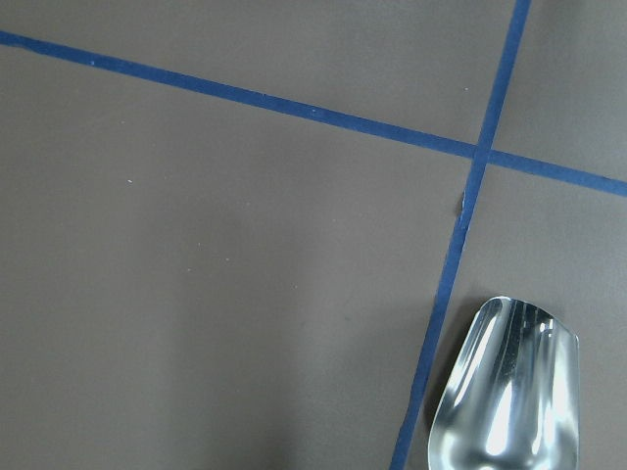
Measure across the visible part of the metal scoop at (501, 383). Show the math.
Physical size ≈ 9.1 cm
Edge pixels: (446, 383), (578, 383)
Size in pixels = 578 − 446 = 132 px
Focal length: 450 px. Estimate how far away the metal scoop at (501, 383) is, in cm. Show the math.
Depth = focal length × physical size / size in pixels = 450 × 9.1 / 132 = 31.0 cm
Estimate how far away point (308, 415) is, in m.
0.335
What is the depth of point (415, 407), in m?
0.331
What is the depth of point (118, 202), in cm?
33.3
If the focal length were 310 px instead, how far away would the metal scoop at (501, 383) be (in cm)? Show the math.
Depth = focal length × physical size / size in pixels = 310 × 9.1 / 132 = 21.4 cm
